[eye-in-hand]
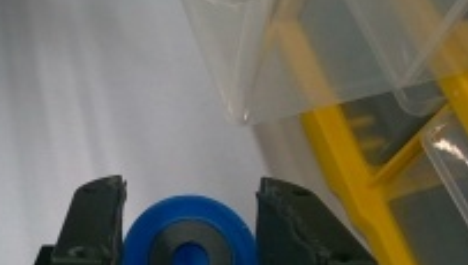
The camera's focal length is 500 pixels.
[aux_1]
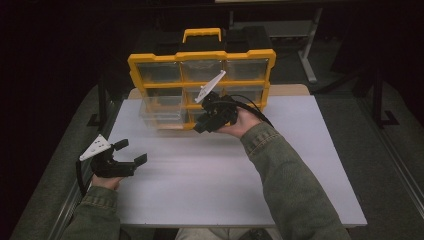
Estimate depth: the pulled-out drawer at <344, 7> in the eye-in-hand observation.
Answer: 14.4 cm
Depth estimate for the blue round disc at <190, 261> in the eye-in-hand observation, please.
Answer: 8.7 cm
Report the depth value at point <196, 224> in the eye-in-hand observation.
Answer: 8.8 cm
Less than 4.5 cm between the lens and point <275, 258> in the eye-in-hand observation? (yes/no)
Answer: no
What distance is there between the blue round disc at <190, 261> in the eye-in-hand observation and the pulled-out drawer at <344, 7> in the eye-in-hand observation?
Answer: 8.8 cm
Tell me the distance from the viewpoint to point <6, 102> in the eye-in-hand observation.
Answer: 30.7 cm
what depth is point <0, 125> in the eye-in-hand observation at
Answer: 29.8 cm
